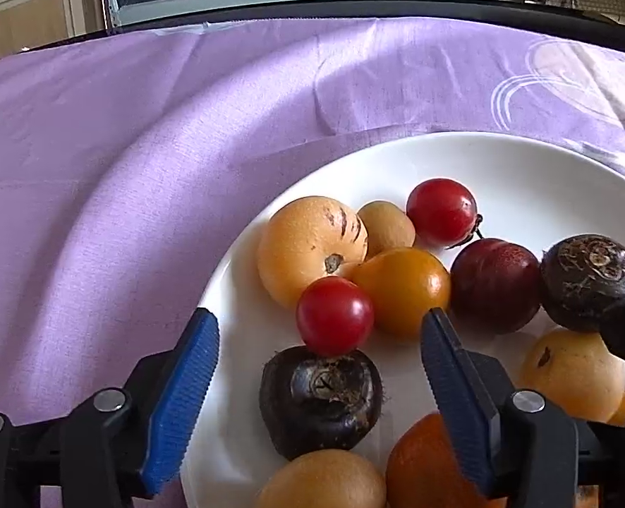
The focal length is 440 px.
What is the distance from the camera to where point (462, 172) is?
21.2 cm

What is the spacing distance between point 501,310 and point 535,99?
0.23 metres

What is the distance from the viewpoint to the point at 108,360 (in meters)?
0.18

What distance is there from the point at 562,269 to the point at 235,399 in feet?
0.41

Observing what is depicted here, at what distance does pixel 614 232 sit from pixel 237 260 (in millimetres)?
194

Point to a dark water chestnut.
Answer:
(319, 400)

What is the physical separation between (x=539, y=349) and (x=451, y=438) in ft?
0.26

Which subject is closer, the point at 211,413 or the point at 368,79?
the point at 211,413

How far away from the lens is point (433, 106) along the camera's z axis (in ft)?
0.97

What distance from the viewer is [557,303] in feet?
0.44

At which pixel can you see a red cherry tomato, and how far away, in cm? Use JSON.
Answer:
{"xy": [335, 315], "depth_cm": 14.2}

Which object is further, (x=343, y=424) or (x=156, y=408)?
(x=343, y=424)

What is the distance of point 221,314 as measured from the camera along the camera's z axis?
6.29 inches

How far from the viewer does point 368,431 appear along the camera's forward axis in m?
0.14

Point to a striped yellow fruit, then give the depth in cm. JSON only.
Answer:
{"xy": [312, 248], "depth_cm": 16.0}

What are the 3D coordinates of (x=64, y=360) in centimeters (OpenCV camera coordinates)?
(-11.2, 5.1, 17.1)

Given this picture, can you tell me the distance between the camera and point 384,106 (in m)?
0.29

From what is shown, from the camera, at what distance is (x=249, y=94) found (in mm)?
290

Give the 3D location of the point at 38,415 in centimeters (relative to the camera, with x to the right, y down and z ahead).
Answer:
(-11.9, 7.4, 15.3)

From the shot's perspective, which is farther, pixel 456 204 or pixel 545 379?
pixel 456 204
